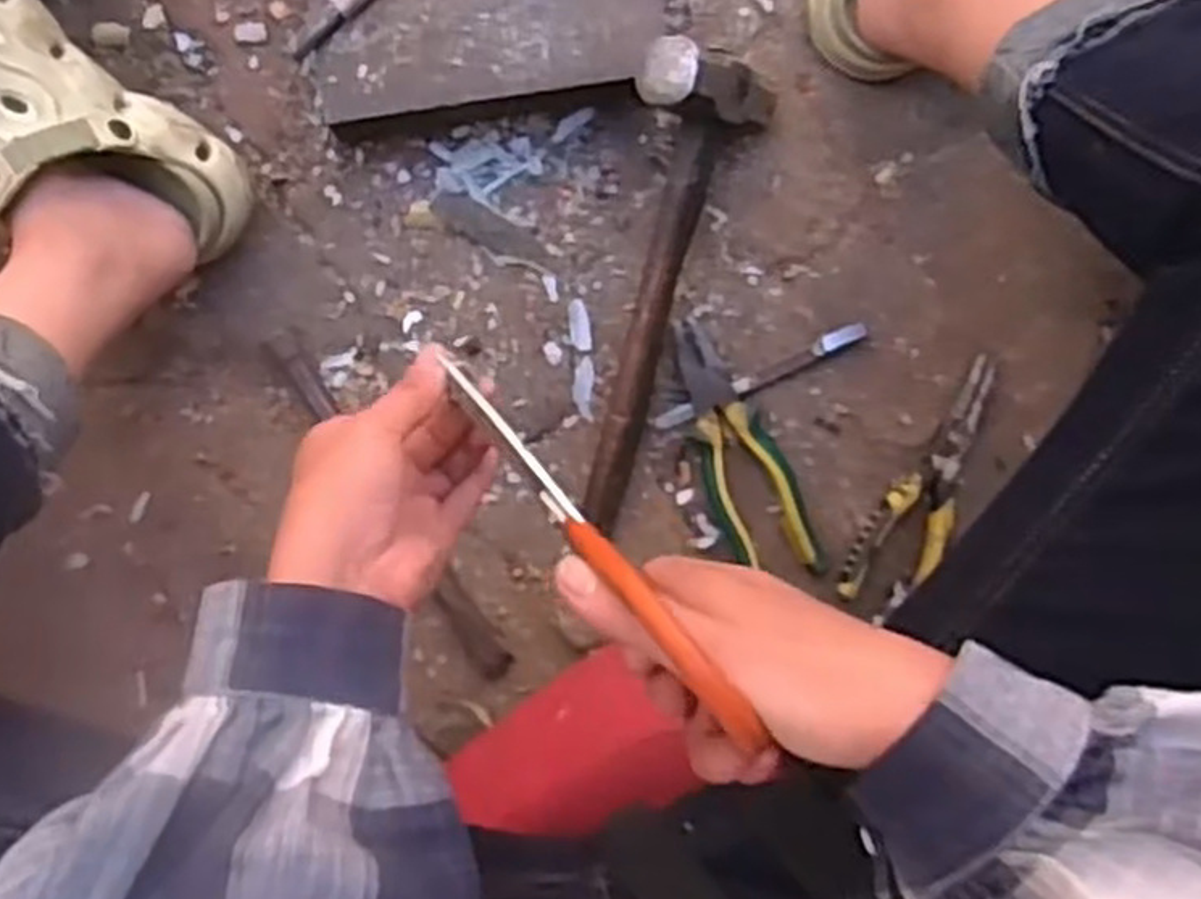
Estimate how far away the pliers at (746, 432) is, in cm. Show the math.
Edge pixels: (676, 323), (758, 566)
True span parallel to the image plane ≈ 17.4 cm
Apparent span = sqrt((758 - 676)^2 + (566 - 323)^2) = 256 px
Focal length ≈ 1160 px
Depth = focal length * true span / apparent span = 1160 * 17.4 / 256 = 78.8 cm
